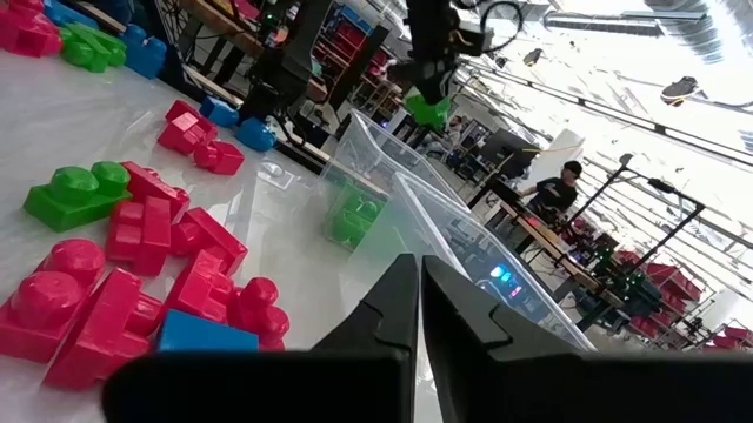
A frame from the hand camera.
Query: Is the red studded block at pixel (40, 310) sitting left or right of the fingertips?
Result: Left
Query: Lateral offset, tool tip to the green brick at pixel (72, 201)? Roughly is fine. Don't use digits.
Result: Left twenty-three centimetres
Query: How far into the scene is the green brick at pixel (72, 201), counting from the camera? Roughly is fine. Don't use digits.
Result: Twenty-eight centimetres
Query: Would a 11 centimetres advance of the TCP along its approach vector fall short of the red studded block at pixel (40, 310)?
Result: No
